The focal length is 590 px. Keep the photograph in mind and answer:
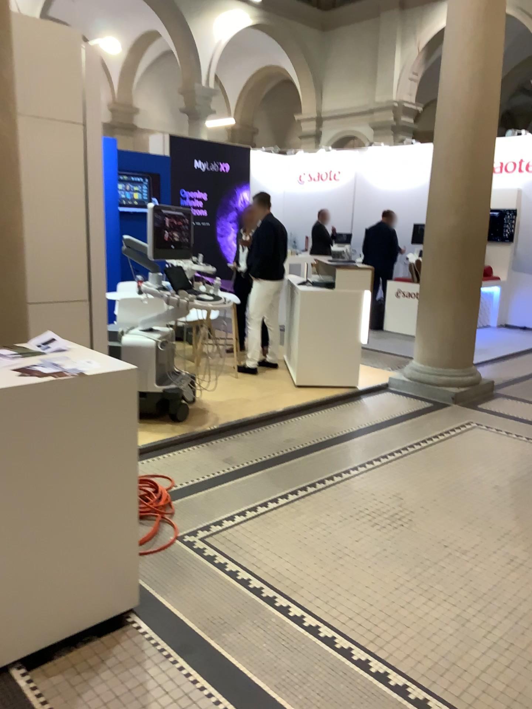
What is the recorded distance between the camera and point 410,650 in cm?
216

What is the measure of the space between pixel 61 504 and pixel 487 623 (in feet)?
5.57

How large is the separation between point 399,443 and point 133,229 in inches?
94.3

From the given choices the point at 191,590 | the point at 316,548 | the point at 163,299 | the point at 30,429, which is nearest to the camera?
the point at 30,429

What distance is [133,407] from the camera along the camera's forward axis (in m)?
2.22

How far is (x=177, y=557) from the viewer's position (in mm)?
2709

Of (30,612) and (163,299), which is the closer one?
(30,612)

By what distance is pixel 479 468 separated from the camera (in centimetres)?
383

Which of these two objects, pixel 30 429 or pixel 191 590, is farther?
pixel 191 590

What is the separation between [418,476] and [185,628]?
1.93 metres

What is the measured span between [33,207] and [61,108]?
56cm

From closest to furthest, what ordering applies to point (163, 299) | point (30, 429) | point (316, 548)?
point (30, 429), point (316, 548), point (163, 299)

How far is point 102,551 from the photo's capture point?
2.18 m

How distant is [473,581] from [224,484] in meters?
1.48

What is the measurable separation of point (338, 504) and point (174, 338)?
2007 mm

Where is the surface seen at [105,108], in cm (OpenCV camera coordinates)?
(-95, -144, 347)

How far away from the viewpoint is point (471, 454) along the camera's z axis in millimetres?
4066

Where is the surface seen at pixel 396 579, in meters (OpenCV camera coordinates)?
(0.57, 0.99, 2.60)

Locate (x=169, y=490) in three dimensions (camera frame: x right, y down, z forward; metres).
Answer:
(-0.56, 0.78, 3.37)

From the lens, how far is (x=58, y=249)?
10.9ft

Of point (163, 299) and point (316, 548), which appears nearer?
point (316, 548)

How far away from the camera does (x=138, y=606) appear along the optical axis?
2.35 metres

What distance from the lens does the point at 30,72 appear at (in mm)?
3080
